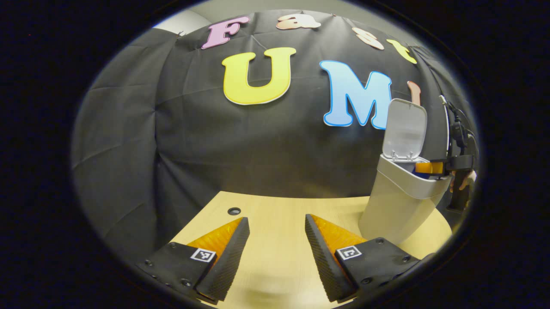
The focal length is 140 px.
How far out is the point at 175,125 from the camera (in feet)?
1.943

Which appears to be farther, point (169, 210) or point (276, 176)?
point (169, 210)

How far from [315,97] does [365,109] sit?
0.229m

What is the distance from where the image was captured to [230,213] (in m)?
0.500

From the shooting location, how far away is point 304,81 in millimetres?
480

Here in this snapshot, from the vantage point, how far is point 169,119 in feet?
1.932

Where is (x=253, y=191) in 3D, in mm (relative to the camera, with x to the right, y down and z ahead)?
(-101, 180, 631)

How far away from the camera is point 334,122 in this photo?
0.496m

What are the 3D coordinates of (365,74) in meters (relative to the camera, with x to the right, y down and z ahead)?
(0.429, -0.446, 0.424)

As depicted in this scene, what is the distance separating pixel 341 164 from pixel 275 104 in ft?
1.305

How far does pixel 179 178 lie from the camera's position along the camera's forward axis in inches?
26.55

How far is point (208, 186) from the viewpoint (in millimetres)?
659

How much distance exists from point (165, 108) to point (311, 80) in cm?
81.8

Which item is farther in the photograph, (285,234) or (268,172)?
(268,172)

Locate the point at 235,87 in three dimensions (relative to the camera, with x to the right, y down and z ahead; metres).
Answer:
(-0.174, -0.350, 0.512)

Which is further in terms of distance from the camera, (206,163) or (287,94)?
(206,163)

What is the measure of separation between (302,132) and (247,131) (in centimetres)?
22.7

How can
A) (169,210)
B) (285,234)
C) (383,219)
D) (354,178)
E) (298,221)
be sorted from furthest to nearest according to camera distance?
1. (169,210)
2. (354,178)
3. (298,221)
4. (285,234)
5. (383,219)

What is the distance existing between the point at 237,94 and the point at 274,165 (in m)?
0.386

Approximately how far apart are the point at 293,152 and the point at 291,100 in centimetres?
24.3

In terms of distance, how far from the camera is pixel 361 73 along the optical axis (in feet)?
1.399

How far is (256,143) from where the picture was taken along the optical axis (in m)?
0.567

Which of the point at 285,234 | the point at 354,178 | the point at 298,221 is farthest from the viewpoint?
the point at 354,178
